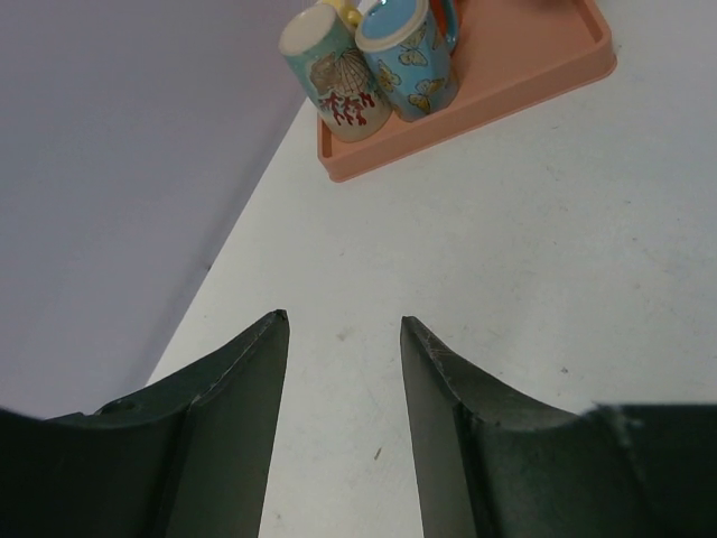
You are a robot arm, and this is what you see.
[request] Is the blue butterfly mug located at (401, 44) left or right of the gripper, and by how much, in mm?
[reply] Close to 45 mm to the right.
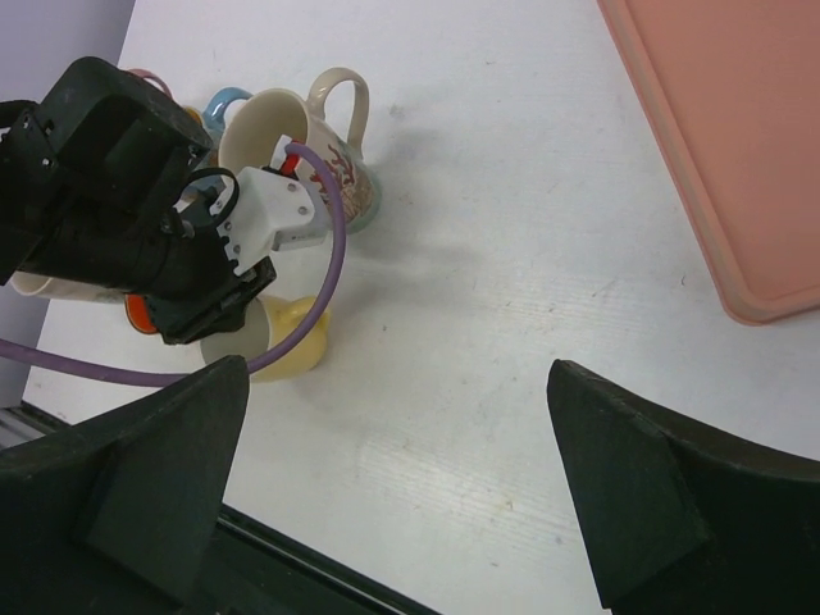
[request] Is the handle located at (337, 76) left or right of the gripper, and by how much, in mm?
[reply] Close to 53 mm to the left.
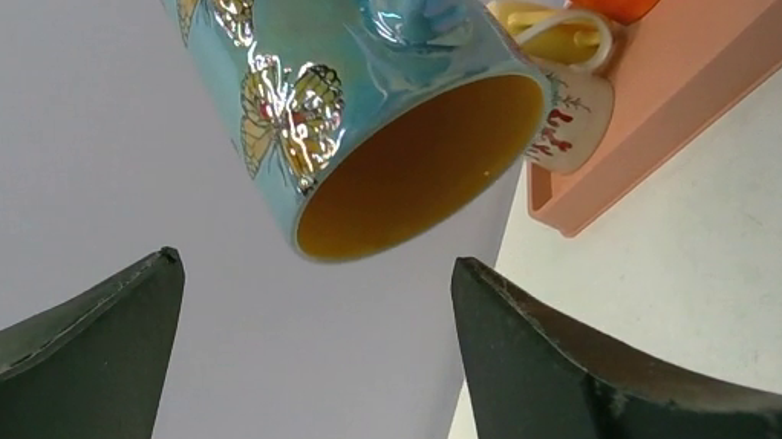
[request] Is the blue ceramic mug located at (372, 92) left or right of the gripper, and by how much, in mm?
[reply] Close to 13 mm to the right.
